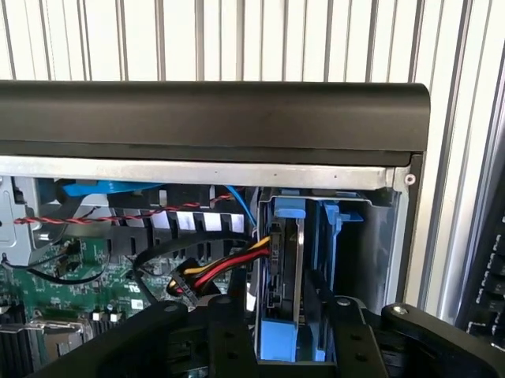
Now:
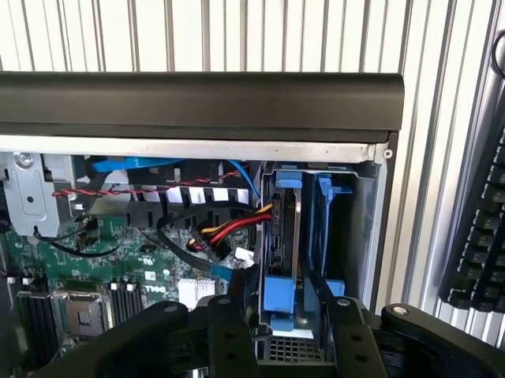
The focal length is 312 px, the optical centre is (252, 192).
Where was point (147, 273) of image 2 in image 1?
[133, 301]
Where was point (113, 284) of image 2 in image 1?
[95, 314]
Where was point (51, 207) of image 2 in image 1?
[22, 232]
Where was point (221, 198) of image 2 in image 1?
[213, 224]
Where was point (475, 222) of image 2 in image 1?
[495, 248]
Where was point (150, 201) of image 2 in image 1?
[133, 226]
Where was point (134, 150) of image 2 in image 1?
[109, 173]
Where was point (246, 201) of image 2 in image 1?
[241, 229]
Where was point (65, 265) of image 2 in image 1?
[44, 292]
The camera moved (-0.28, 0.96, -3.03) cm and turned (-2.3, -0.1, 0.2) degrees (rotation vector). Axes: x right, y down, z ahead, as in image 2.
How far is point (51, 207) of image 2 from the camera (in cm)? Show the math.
In image 1: (22, 232)
Lens distortion: small
With the camera's turn undone = (22, 232) rotated by (2.3, 0.1, -0.2) degrees = (24, 220)
Parallax in x = 24 - 51 = -27 px
Pixels from centre = 24 - 252 = -228 px
Depth = (focal length * move right - pixels from centre * move ahead) / parallax = (312 * (-0.28) - (-228) * (-3.03)) / (-27) = (-87.36 - 690.84) / (-27) = -778.2 / (-27) = 28.8 cm
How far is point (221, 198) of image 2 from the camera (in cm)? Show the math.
In image 1: (213, 224)
Lens distortion: small
With the camera's turn undone = (213, 224) rotated by (2.3, 0.1, -0.2) degrees = (214, 212)
Parallax in y = 212 - 198 = 14 px
Pixels from centre = 212 - 192 = 20 px
Depth = (focal length * move down - pixels from centre * move ahead) / parallax = (312 * 0.96 - 20 * (-3.03)) / 14 = (299.52 - (-60.6)) / 14 = 360.12 / 14 = 25.7 cm
